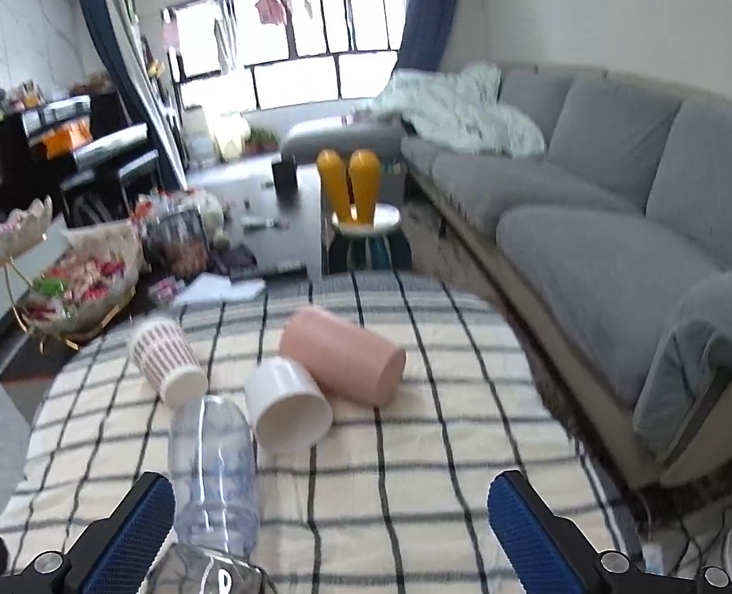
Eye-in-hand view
I need to know which of the pink cup at <342, 354> and the white cup at <288, 404> is farther from the camera.
Checking the pink cup at <342, 354> against the white cup at <288, 404>, the farther from the camera turns out to be the pink cup.
Checking: how far is the checked tablecloth at <392, 505> from my camera right now?
Along the camera's viewing axis, the checked tablecloth at <392, 505> is 29.2cm out.
For this image, determine the depth of the grey sofa at <627, 223>.
The distance between the camera and the grey sofa at <627, 223> comes out to 104.3cm.
Point <435, 152> is how far from the camera?
The estimated depth of point <435, 152> from the camera is 183.6cm.
Depth reading at the striped paper cup at <168, 361>?
In this image, the depth of the striped paper cup at <168, 361> is roughly 37.7cm.
